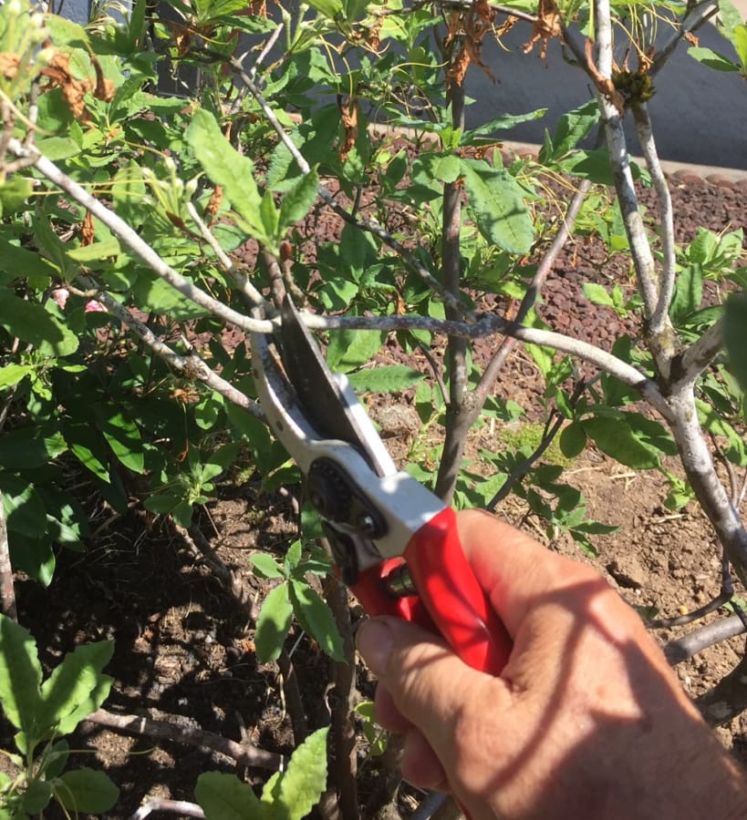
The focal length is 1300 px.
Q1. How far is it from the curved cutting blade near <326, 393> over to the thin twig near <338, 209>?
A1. 4.8 inches.

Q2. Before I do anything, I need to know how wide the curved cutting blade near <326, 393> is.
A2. 0.8 inches.

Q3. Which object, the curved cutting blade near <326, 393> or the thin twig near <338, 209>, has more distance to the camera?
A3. The thin twig.

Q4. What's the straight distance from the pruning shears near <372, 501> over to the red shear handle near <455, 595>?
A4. 2.0 inches.

